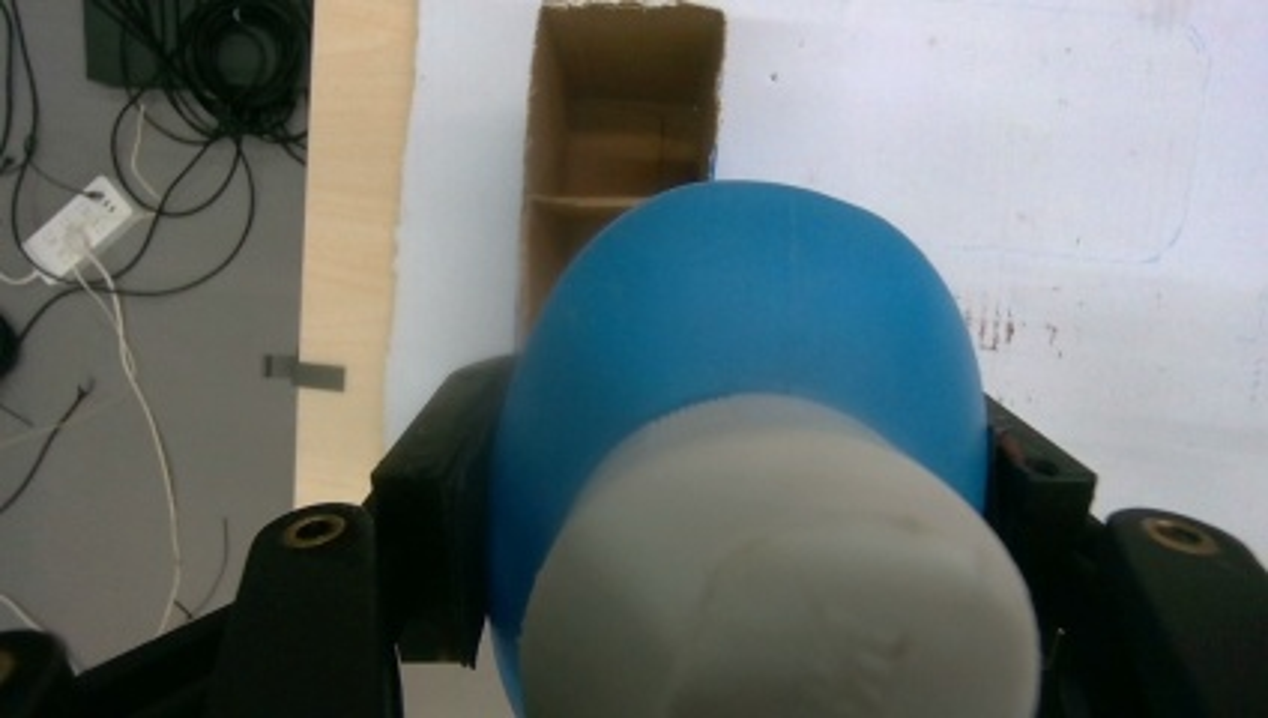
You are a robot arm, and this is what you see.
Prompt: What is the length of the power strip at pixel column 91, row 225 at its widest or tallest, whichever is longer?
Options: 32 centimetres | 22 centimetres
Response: 22 centimetres

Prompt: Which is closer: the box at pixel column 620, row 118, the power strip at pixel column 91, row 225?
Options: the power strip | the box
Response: the box

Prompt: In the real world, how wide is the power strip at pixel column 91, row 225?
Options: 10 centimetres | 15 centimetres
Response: 10 centimetres

